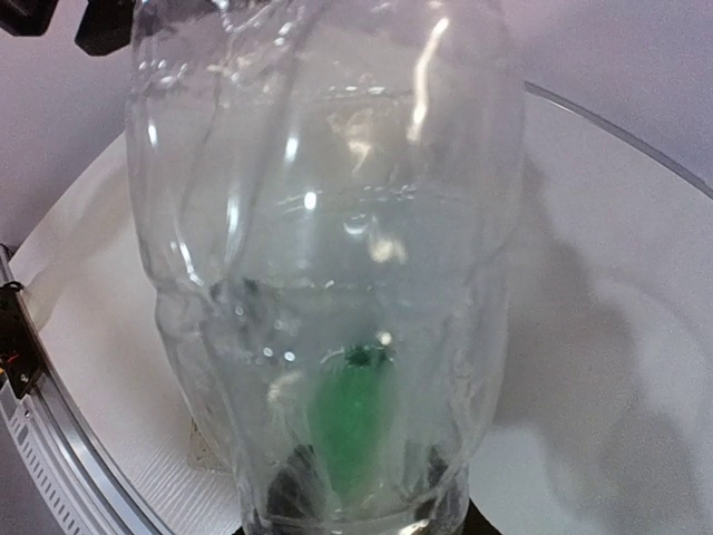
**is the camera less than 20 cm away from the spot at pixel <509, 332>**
no

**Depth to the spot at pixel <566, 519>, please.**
24.9 cm

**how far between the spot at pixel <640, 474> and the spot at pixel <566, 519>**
8.7 cm

